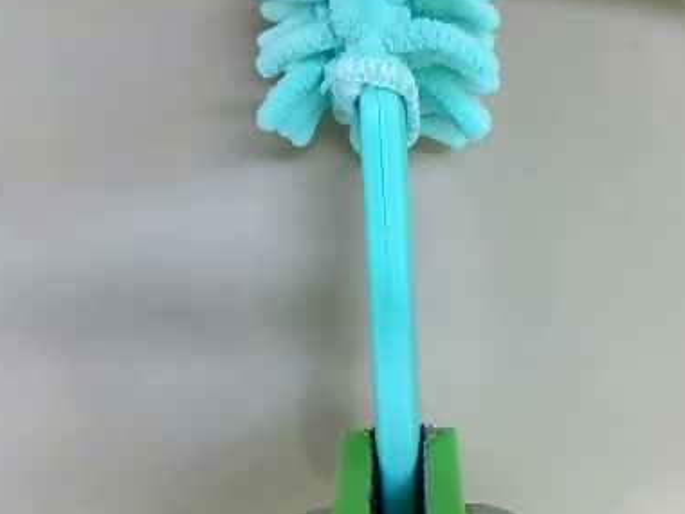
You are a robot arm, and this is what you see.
Q1. What distance is the spot at (588, 36) from the camera at? Use inches. Roughly is fine. Spell it out.
A1. Nine inches.

Q2. Let me check the distance from the spot at (588, 36) to the spot at (451, 267). Use inches. Roughly is fine. Spell it out.
A2. Four inches.

Q3. Am I right that the spot at (374, 9) is closer to the camera than the spot at (451, 267), or not? (Y/N)
A3. Y.

Q4. depth of the spot at (35, 15)
Use inches. Roughly is fine. Spell it out.
A4. Eight inches.

Q5. Please report the distance between the lens and the spot at (186, 132). Use inches. Roughly is fine. Spell it out.
A5. Eight inches.

Q6. Along the viewing direction, how far away is the spot at (348, 247)? Use inches. Roughly is fine. Spell it out.
A6. Eight inches.

Q7. What is the depth value of the spot at (658, 323)? Use inches. Roughly is fine. Spell it out.
A7. Nine inches.

